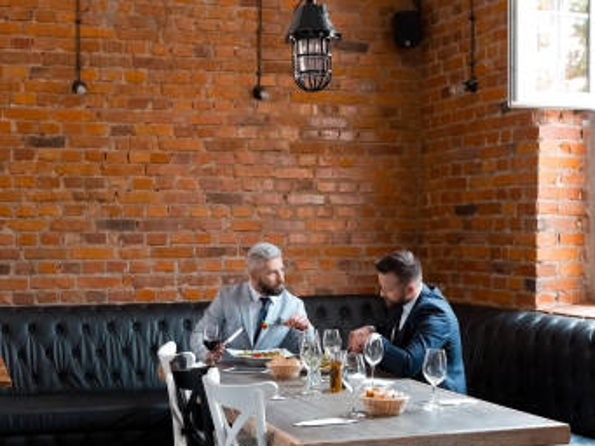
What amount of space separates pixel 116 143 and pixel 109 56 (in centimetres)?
52

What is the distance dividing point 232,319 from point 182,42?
1902mm

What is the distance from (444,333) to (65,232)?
2656 millimetres

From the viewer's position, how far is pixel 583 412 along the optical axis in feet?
15.9

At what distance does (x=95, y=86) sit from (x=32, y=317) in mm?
1414

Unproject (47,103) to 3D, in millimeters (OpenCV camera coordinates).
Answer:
(-1464, -701, 6201)

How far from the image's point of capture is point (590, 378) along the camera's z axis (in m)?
4.84

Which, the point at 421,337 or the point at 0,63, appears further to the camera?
the point at 0,63

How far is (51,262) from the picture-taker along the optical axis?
623 centimetres

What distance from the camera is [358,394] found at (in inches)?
153

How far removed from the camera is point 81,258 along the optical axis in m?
6.28

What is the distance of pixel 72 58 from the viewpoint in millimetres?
6231

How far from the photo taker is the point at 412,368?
173 inches

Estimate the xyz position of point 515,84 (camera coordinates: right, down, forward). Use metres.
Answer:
(1.12, -0.71, 5.48)

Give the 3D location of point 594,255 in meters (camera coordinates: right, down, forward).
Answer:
(1.62, 0.18, 5.87)

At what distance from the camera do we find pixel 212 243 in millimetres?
6537

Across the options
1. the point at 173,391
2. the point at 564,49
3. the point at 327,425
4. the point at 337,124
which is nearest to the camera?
the point at 327,425

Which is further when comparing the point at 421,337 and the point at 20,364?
the point at 20,364

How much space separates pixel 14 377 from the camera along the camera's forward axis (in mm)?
5839

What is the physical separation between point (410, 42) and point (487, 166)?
108 centimetres

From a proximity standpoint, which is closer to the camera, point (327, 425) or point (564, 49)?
point (327, 425)

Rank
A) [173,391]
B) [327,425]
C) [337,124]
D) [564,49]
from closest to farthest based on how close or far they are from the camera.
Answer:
[327,425] < [173,391] < [564,49] < [337,124]

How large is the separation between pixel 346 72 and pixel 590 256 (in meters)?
1.96
